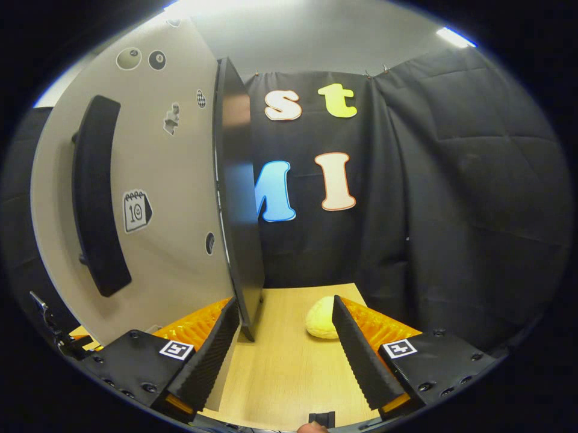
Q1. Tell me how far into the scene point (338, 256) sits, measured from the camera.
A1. 33.0 in

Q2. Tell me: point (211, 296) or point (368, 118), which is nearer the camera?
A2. point (211, 296)

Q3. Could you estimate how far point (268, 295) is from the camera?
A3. 29.7 in

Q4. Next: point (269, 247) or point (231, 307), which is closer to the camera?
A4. point (231, 307)

